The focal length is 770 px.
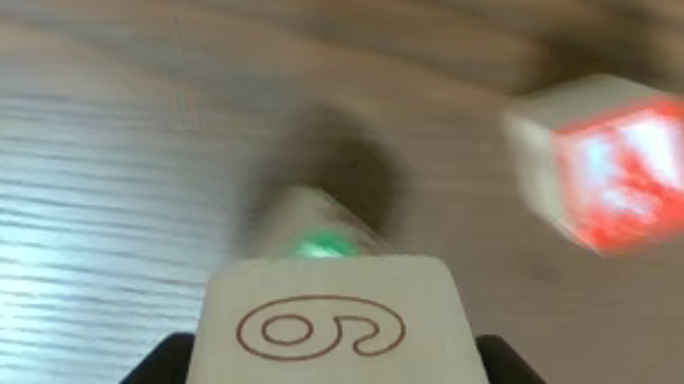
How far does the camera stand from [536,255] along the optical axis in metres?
0.211

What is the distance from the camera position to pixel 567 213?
0.181 m

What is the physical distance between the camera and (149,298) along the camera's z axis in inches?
7.87

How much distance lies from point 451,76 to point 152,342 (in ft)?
0.339

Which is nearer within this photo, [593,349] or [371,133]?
[371,133]

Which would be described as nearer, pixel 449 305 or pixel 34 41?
pixel 449 305

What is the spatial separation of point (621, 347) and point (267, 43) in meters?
0.131

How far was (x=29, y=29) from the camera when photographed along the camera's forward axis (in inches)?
6.91

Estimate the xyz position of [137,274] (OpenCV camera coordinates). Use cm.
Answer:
(-5.2, 2.1, 19.8)

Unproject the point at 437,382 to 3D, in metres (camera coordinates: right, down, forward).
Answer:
(0.009, 0.018, 0.077)

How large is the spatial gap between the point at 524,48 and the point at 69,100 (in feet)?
0.372

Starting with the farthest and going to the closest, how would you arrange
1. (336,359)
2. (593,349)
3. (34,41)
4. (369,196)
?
(593,349) > (369,196) > (34,41) > (336,359)

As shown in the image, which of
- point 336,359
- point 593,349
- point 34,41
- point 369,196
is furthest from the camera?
point 593,349

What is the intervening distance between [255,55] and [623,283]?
12.0 cm

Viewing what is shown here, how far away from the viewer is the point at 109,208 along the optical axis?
19.1 centimetres

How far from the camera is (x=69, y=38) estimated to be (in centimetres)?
17.7

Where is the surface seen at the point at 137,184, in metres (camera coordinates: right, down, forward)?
(-0.051, -0.002, 0.190)

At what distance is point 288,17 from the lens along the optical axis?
0.183m

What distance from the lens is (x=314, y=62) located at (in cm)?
18.7

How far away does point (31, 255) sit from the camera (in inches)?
7.57

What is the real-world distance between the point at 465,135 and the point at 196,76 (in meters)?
0.070
